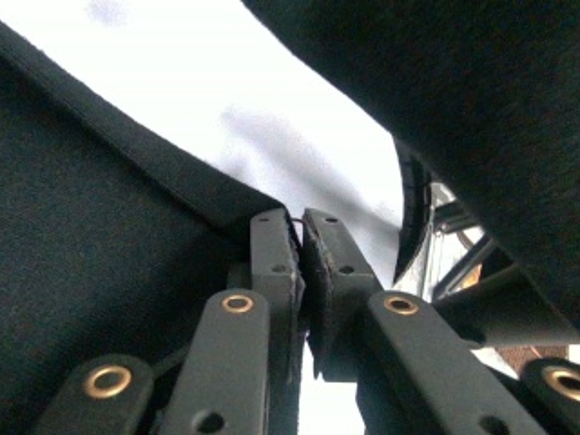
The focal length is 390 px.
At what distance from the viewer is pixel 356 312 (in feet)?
0.268

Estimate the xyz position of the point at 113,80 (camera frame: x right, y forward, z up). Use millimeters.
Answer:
(-56, 119, 43)

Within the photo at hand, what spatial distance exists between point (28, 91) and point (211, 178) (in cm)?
5.5

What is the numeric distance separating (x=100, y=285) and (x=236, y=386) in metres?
0.068

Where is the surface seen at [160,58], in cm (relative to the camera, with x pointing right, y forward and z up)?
(-4.5, 13.1, 5.4)

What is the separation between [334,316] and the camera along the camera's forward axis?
0.268 ft

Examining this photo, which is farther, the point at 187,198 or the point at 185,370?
the point at 187,198

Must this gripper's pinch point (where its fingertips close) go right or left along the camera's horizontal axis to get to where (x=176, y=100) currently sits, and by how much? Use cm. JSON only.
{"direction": "left", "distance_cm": 4.0}

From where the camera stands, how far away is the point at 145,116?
0.405ft

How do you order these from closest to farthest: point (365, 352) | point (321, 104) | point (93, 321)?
point (365, 352), point (93, 321), point (321, 104)

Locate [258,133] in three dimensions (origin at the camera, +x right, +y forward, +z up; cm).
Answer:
(-1.3, 15.3, 3.3)

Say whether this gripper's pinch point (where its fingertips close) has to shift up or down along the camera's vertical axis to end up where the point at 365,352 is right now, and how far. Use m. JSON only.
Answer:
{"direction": "down", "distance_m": 0.019}

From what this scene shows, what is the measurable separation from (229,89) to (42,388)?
0.113 m

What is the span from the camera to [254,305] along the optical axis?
0.072 m

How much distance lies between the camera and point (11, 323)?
0.289 feet

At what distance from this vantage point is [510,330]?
0.870 ft

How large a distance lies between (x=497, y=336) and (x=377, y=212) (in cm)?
15.4

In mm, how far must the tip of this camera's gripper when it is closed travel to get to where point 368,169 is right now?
87

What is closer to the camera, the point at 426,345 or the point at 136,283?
the point at 426,345

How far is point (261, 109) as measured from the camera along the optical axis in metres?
0.156

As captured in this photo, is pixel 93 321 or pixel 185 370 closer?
pixel 185 370

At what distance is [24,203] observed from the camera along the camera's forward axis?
3.78 inches

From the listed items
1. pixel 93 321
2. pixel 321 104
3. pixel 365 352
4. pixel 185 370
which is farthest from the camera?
pixel 321 104

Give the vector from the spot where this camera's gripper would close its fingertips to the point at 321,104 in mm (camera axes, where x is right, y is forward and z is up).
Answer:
(13, 64, 58)

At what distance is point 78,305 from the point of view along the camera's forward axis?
99 mm

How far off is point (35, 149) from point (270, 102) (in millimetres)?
89
